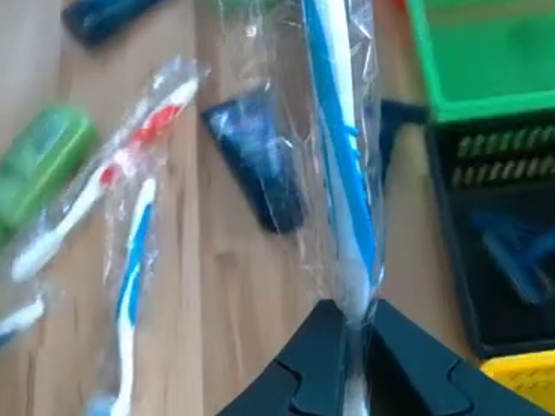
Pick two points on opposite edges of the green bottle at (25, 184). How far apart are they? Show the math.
Real span: about 3.4 cm
Opposite edges: (0, 162), (45, 202)
Apparent span = sqrt((45 - 0)^2 + (202 - 162)^2) = 60 px
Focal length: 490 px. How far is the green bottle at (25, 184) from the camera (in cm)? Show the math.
Distance from the camera = focal length * real span / apparent span = 490 * 3.4 / 60 = 27.8 cm
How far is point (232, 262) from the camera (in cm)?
26.9
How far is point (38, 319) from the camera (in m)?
0.264
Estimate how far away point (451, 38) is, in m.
0.313
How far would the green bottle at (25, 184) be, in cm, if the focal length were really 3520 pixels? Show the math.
Distance from the camera = focal length * real span / apparent span = 3520 * 3.4 / 60 = 199.5 cm
